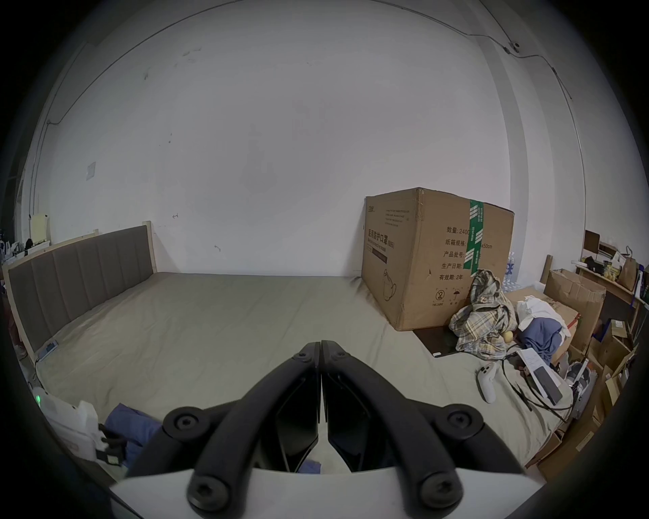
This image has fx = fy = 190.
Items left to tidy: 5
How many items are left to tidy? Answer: There are 5 items left to tidy.
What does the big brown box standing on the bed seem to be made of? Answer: Corrugated cardboard
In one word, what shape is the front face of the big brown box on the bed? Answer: Rectangular
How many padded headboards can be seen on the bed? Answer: There is one padded headboard.
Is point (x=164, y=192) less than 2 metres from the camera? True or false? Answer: true
